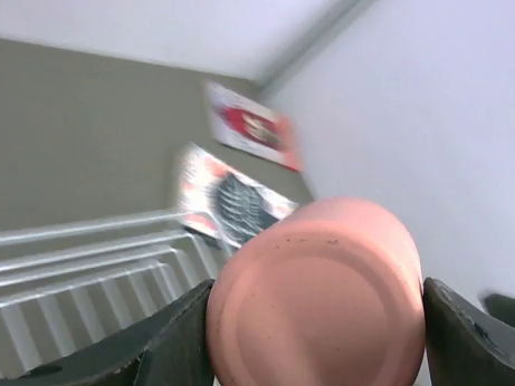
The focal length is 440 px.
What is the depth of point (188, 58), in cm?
73.3
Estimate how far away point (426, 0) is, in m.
0.730
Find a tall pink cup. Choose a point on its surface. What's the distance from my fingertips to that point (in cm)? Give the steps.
Where the fingertips would meet: pixel (321, 288), depth ≈ 14.9 cm
Tall pink cup: pixel (316, 316), depth ≈ 11.6 cm
Ahead = object depth - fingertip depth = 11.6 - 14.9 = -3.3 cm
Right of the fingertips ≈ -0.1 cm
Down from the fingertips ≈ 0.3 cm
Total distance = sqrt(ahead^2 + right^2 + down^2) = sqrt((-3.3)^2 + (-0.1)^2 + 0.3^2) = 3.3 cm
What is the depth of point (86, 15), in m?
0.544
